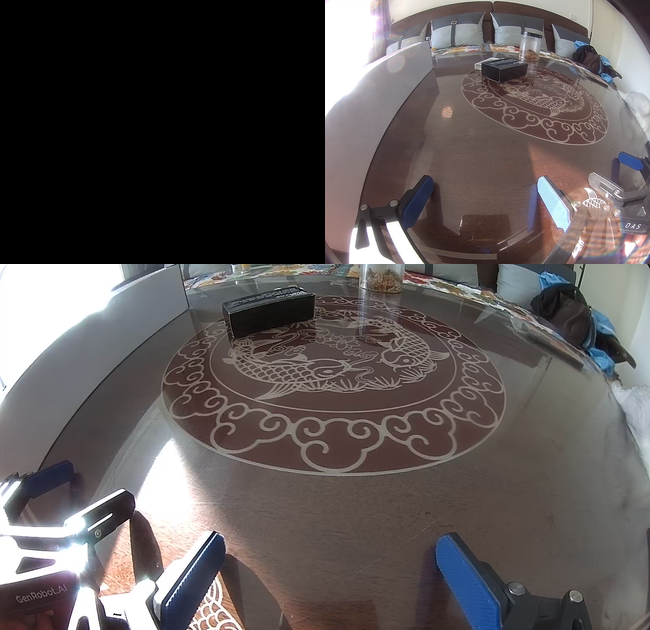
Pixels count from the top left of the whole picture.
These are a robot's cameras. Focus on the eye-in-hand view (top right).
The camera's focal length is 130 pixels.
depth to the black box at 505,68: 22 centimeters.
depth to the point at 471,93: 21 centimeters.
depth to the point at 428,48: 27 centimeters.
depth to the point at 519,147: 14 centimeters.
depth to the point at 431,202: 10 centimeters.
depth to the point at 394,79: 16 centimeters.
